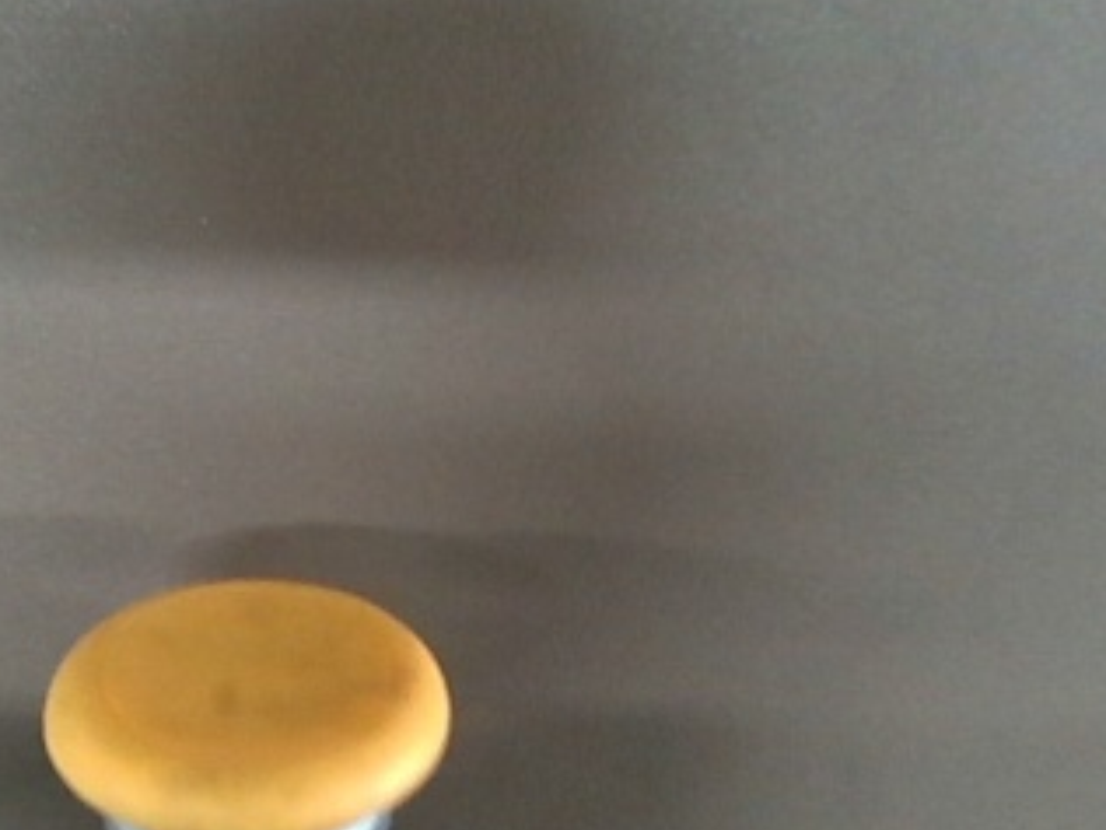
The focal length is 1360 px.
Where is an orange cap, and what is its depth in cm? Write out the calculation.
Pixel: (246, 698)
Edges: (43, 721), (446, 721)
Apparent size = 446 - 43 = 403 px
Actual size ≈ 3.8 cm
Depth = focal length * actual size / apparent size = 1360 * 3.8 / 403 = 12.8 cm
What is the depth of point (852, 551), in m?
0.165
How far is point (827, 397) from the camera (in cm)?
15.8
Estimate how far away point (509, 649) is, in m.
0.170
